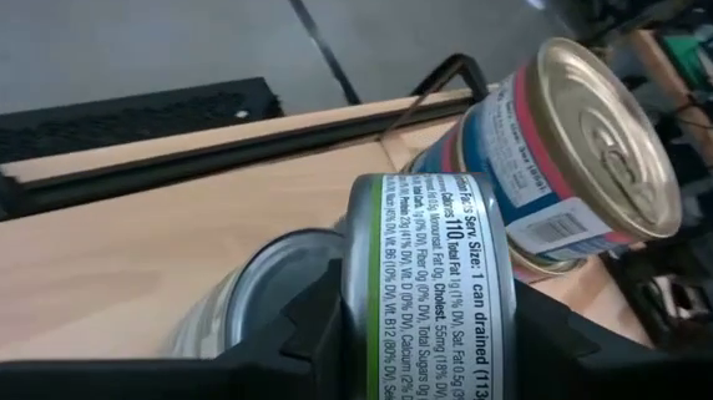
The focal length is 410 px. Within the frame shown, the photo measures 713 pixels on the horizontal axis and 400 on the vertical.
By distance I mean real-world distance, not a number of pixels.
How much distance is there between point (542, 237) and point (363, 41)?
1943 millimetres

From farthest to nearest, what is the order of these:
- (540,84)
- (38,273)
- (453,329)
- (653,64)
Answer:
(653,64) > (38,273) > (540,84) > (453,329)

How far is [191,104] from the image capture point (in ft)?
2.256

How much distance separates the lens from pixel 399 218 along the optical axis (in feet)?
0.293

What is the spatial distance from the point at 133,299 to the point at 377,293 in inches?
9.34

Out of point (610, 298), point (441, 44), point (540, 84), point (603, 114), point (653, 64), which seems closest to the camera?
point (540, 84)

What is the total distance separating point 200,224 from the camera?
11.92 inches

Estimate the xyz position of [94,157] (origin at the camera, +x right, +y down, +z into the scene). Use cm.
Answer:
(-19.9, -3.2, 31.3)

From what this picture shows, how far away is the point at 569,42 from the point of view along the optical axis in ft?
0.563

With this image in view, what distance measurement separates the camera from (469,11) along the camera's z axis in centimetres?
267.3

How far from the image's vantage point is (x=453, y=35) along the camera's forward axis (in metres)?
2.412

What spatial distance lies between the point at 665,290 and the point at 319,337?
0.790m

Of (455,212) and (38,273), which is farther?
(38,273)

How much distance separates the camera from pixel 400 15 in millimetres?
2214

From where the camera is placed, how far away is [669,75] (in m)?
1.675

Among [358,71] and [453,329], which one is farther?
[358,71]

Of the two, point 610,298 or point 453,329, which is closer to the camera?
point 453,329

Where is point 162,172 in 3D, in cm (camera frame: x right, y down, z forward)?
(-14.9, -2.1, 31.7)

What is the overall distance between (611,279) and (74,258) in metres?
0.745

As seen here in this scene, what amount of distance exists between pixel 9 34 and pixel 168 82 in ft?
1.297

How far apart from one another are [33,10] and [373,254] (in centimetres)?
155.6

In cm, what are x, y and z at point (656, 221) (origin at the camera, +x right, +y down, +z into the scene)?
(11.5, 0.8, 14.9)

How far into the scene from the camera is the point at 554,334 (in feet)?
0.206
